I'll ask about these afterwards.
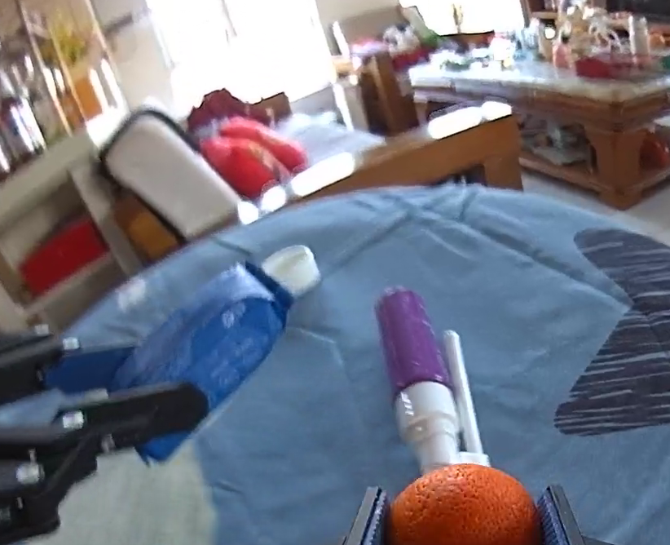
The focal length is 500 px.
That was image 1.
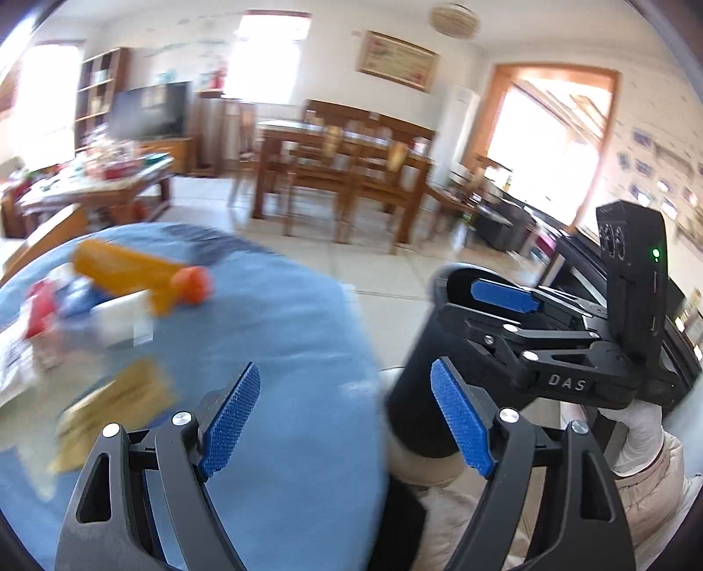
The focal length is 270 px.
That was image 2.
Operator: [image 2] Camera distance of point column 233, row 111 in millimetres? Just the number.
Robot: 2567
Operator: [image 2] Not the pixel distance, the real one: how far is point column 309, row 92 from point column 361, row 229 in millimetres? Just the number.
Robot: 2107
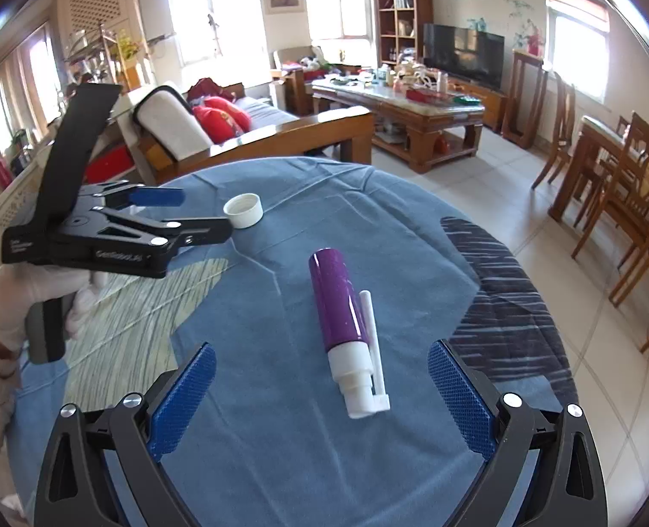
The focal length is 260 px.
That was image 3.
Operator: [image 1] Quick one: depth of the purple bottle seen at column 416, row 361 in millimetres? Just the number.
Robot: 199
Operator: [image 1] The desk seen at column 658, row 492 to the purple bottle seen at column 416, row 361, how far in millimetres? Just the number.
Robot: 106
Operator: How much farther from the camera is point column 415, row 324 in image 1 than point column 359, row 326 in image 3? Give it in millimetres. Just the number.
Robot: 80
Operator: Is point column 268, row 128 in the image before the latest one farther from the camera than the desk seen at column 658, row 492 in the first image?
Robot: Yes
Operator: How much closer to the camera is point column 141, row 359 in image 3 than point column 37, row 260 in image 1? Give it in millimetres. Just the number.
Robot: 917
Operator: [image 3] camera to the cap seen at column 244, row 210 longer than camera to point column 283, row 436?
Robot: Yes
